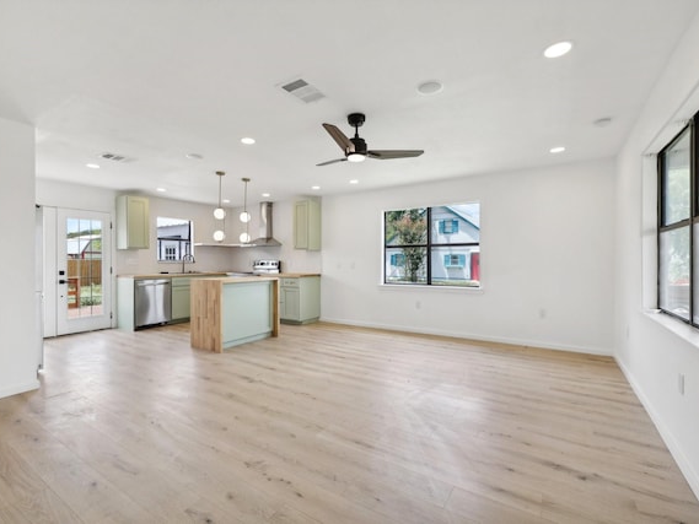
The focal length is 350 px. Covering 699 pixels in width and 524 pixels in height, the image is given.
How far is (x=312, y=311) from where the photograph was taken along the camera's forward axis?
7.02 m

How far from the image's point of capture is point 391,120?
3.26 metres

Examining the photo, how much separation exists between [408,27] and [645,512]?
9.05ft

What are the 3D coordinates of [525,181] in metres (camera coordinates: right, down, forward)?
(2.49, -1.15, 5.16)

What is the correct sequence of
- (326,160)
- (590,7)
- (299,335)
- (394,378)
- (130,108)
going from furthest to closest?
(299,335) > (326,160) > (394,378) > (130,108) > (590,7)

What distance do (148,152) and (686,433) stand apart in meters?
5.31

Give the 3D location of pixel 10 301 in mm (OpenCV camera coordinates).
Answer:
(-3110, 361, 3121)

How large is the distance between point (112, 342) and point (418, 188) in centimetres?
534

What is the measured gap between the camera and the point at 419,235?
6279 mm

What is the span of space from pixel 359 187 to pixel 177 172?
9.62 ft

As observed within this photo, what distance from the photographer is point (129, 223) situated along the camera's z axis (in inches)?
244

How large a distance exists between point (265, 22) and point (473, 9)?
43.3 inches

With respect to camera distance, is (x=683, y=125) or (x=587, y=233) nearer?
(x=683, y=125)

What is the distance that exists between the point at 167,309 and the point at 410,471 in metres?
5.90

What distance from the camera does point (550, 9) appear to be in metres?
1.88

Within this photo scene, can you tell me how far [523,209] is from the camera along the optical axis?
5183 mm

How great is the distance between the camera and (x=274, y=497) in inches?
70.6

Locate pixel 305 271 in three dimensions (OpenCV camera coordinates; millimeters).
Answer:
(-955, 210, 7510)

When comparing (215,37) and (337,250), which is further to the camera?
(337,250)

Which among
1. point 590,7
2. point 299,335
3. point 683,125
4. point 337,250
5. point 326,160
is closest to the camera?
point 590,7

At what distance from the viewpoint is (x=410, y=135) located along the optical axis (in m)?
3.65

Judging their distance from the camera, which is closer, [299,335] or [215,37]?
[215,37]

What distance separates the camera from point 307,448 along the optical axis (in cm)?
227
